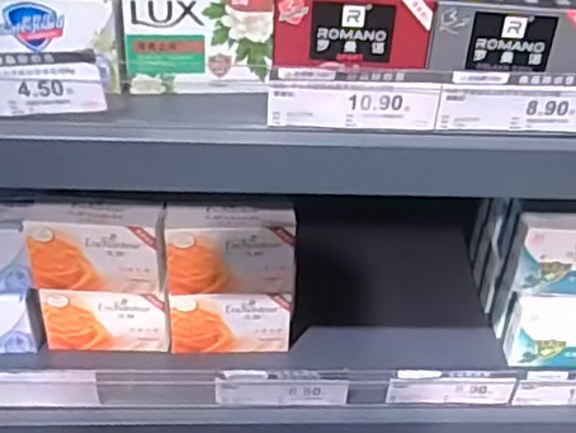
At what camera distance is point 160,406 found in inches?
22.83

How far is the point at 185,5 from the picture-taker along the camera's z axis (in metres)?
0.424

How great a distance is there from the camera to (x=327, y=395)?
22.28 inches

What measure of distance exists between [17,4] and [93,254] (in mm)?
198

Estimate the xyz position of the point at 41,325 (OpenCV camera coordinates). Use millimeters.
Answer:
(-200, 88, 593)

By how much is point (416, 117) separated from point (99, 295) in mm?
297

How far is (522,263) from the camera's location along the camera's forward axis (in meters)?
0.581

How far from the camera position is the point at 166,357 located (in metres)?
0.619

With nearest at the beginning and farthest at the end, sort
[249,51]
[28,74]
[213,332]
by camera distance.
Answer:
[28,74], [249,51], [213,332]

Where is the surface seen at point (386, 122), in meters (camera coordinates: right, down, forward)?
(0.059, -0.056, 0.424)

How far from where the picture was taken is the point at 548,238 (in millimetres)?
565

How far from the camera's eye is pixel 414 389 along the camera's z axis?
56.2cm

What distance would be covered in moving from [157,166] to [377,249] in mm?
322

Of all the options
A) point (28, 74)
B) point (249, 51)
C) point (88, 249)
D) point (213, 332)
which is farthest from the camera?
point (213, 332)

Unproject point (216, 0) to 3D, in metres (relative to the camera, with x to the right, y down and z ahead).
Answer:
(-0.043, -0.129, 0.426)

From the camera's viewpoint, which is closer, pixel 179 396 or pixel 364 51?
pixel 364 51

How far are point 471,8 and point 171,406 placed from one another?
0.376 m

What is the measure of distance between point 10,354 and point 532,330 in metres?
0.430

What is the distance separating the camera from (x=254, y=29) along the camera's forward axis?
439mm

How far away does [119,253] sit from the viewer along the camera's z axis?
21.48 inches

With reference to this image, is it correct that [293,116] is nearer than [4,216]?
Yes

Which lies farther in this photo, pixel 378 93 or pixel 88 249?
pixel 88 249

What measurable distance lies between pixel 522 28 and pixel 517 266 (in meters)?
0.224
